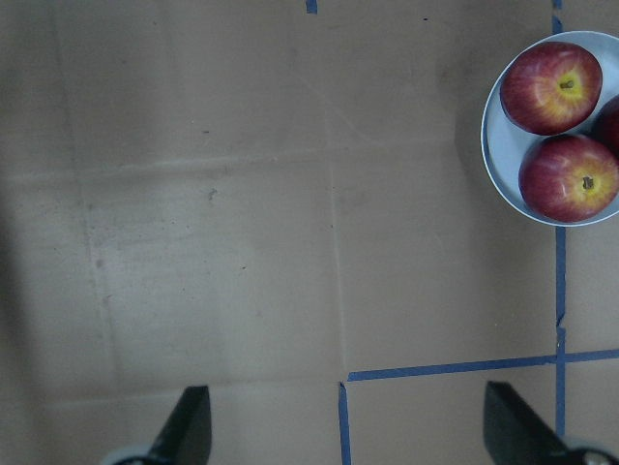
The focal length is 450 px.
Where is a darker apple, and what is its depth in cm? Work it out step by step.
Location: (551, 86)
Edges: (510, 66), (593, 108)
Apparent size = √((593 − 510)² + (108 − 66)²) = 93 px
True size ≈ 7.7 cm
Distance = focal length × true size ÷ apparent size = 450 × 7.7 ÷ 93 = 37.3 cm
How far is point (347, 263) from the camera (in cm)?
46.0
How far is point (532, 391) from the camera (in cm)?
48.0
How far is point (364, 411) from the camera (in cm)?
48.1
